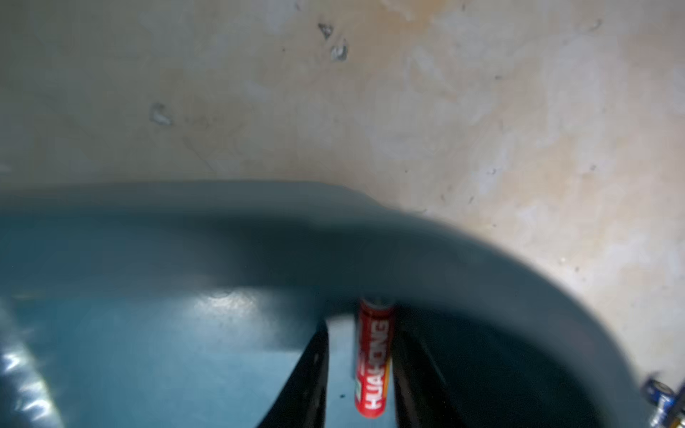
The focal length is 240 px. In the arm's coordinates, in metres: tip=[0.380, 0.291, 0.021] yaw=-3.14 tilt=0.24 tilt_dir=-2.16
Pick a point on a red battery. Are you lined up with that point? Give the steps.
Red battery: at (373, 359)
Spot straight below the gripper: (360, 349)
Offset right in the image ≈ 0.003 m
Offset up in the image ≈ 0.003 m
Image right, in the arm's axes = (cos(yaw), sin(yaw)) = (cos(-3.14), sin(-3.14)) = (-1.000, -0.002)
Image up, in the arm's axes = (-sin(yaw), cos(yaw)) = (0.002, -1.000)
Move = offset right × image right + offset up × image up = 0.003 × (-1.000, -0.002) + 0.003 × (0.002, -1.000) = (-0.003, -0.003) m
Goal = tip + move = (0.380, 0.291) + (-0.003, -0.003) = (0.377, 0.288) m
Distance to move = √((-0.003)² + (-0.003)²) = 0.004 m
Lined up (within 0.02 m)? 0.004 < 0.02, so yes
